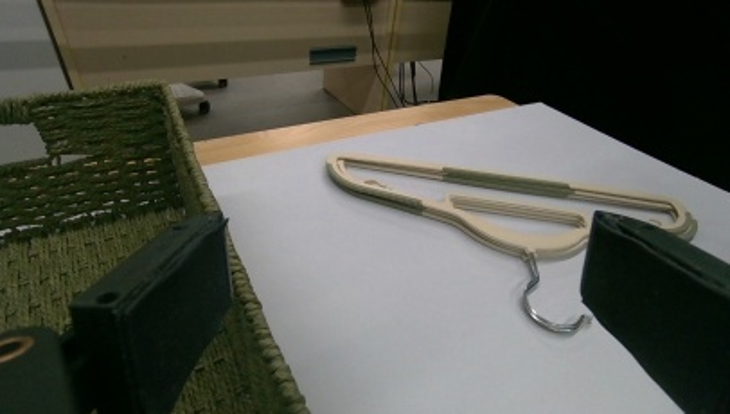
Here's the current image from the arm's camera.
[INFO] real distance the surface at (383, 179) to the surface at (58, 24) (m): 1.20
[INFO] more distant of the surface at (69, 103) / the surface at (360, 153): surface at (360, 153)
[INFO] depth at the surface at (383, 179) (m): 0.45
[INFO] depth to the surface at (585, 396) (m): 0.26
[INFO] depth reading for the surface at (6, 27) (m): 1.02
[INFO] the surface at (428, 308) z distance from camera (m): 0.31
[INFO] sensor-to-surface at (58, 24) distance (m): 1.09
